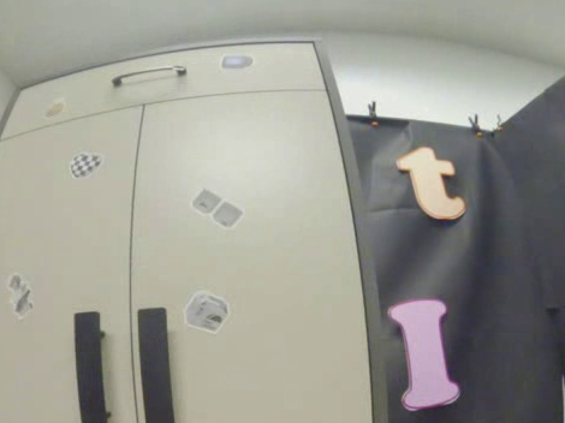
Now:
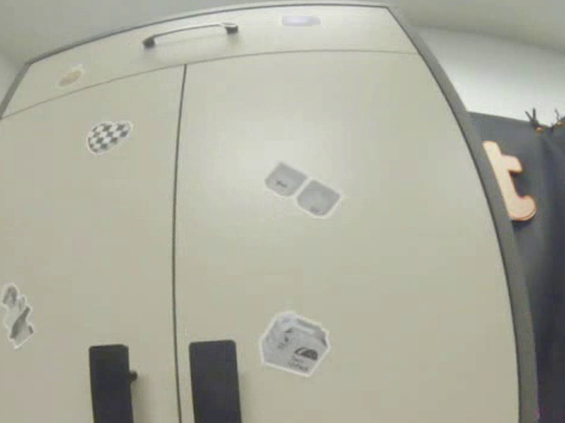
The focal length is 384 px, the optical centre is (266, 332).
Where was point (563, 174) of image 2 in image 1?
[497, 175]
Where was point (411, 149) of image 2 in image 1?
[301, 176]
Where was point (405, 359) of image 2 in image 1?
[282, 324]
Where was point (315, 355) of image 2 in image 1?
[219, 319]
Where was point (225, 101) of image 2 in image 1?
[171, 139]
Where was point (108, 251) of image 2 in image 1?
[86, 252]
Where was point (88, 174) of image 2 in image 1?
[71, 195]
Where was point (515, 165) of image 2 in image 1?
[448, 169]
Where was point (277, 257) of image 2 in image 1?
[198, 256]
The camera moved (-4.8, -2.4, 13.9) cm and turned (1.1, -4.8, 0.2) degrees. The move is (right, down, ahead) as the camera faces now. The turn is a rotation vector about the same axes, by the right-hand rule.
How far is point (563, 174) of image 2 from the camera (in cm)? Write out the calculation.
Match in image 1: (497, 175)
Lens distortion: too large to triangulate
Estimated depth ~ 77.9 cm
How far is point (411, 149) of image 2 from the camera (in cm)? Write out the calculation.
Match in image 1: (301, 176)
Lens distortion: too large to triangulate
Estimated depth ~ 27.5 cm
